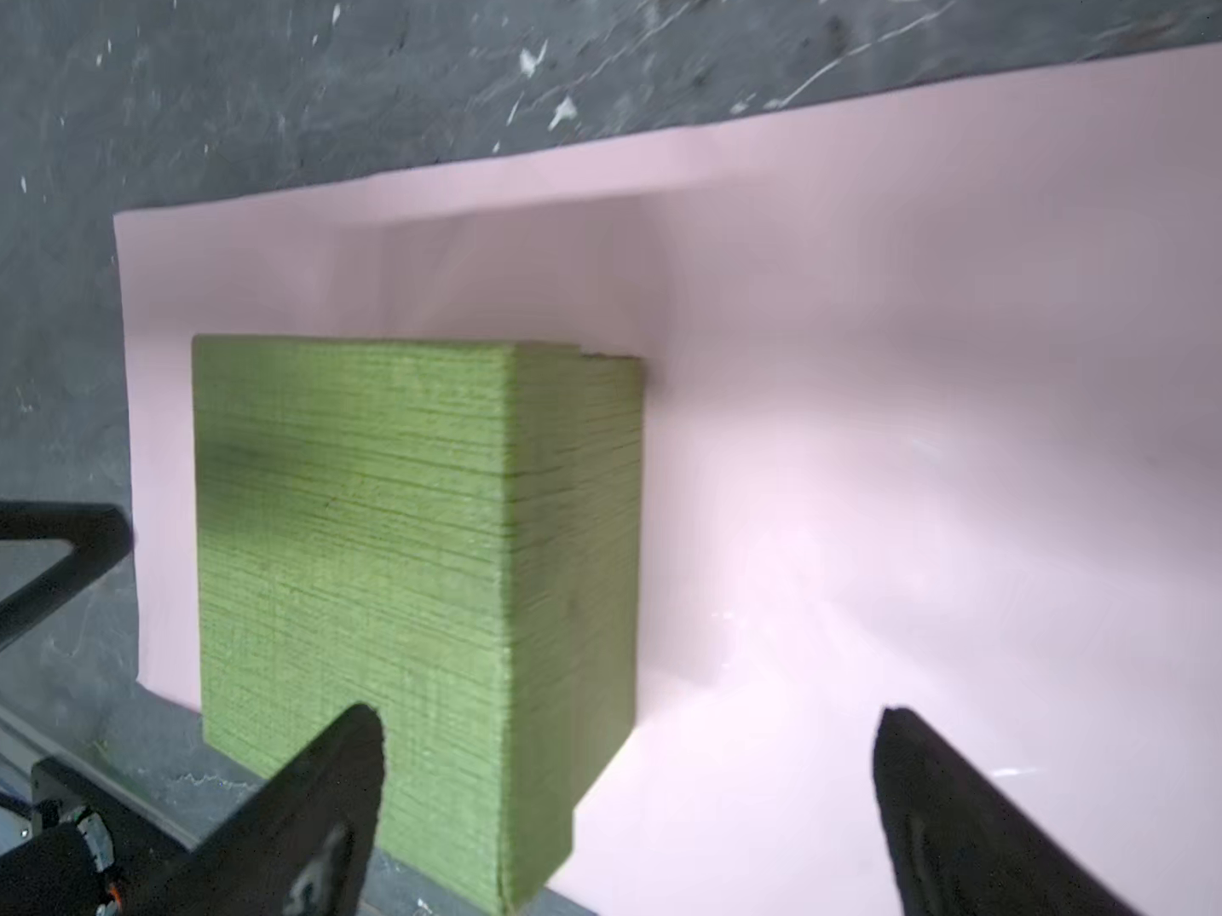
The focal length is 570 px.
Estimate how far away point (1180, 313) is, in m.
0.135
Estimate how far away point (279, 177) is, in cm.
27.8
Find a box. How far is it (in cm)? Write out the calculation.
Pixel: (380, 548)
Opposite edges: (406, 863), (419, 343)
Span in the image = sqrt((419 - 406)^2 + (863 - 343)^2) = 520 px
Physical span: about 12.7 cm
Depth = focal length * physical span / span in the image = 570 * 12.7 / 520 = 13.9 cm
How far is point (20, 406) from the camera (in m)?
0.428
